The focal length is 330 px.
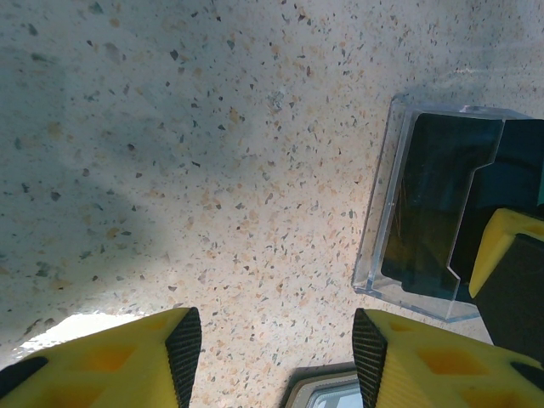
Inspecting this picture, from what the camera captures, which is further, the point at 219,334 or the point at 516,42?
the point at 516,42

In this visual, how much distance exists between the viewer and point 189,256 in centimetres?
11.6

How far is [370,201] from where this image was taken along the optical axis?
175 mm

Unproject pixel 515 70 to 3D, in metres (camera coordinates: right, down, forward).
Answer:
(0.185, -0.101, 0.248)

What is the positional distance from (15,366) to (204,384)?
0.293 ft

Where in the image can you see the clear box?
(387, 212)

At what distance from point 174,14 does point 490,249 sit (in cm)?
14.0

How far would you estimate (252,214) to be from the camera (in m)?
0.13

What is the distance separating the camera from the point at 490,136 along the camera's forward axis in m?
0.14

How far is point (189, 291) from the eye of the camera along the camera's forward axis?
12.0 centimetres

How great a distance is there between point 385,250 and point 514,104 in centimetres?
18.9

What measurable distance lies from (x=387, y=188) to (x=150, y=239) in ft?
0.42

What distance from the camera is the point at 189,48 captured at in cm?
9.9

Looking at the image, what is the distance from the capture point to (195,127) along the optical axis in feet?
0.35

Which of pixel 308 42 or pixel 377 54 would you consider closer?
pixel 308 42

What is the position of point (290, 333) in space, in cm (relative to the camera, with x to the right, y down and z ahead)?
(0.9, 6.3, 16.1)

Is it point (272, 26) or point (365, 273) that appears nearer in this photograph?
point (272, 26)

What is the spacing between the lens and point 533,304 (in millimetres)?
113
